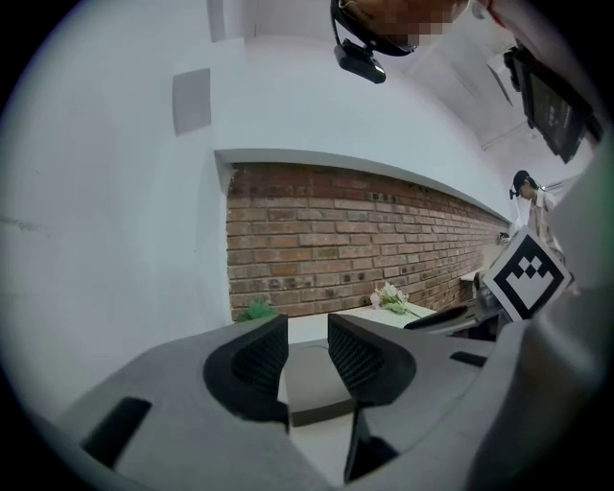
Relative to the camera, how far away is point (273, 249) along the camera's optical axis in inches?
23.13

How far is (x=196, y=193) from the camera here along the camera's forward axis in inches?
13.79

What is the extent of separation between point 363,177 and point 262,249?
632 millimetres

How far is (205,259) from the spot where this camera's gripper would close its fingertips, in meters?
0.439

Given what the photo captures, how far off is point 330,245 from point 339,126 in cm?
54.3

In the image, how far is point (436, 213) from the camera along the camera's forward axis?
0.838 meters

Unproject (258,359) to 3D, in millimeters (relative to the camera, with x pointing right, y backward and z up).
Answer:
(-27, -64, -62)

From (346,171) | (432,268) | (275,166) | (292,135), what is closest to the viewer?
(292,135)

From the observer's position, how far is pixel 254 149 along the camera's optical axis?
18.08 inches

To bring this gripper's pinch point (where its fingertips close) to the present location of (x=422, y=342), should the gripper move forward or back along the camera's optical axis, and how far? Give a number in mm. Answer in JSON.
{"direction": "back", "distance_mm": 61}

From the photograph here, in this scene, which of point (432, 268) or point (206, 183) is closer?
point (206, 183)

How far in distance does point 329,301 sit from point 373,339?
599mm

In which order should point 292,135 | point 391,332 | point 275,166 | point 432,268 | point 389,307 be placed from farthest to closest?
point 432,268 > point 275,166 > point 389,307 > point 292,135 > point 391,332

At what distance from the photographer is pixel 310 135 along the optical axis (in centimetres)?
49.5

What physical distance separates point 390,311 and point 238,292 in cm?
65.4

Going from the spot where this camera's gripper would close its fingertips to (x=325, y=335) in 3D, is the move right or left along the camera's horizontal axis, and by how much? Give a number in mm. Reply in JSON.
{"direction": "right", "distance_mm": 50}

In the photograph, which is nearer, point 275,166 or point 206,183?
point 206,183

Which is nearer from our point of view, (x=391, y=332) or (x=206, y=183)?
(x=391, y=332)

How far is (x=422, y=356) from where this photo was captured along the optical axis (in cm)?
4.0

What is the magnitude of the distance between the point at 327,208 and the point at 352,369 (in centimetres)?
63.9

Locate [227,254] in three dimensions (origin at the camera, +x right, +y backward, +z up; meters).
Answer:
(-0.327, -0.544, -0.043)

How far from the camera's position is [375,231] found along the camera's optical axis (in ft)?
2.294

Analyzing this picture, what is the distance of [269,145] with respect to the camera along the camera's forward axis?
0.461 metres

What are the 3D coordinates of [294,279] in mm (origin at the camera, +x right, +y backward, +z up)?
(-59, -593, -149)

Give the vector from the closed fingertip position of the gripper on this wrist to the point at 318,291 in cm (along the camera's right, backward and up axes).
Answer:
(3.5, -50.0, -15.2)

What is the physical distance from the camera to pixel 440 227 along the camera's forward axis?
835mm

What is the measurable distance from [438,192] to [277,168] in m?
1.198
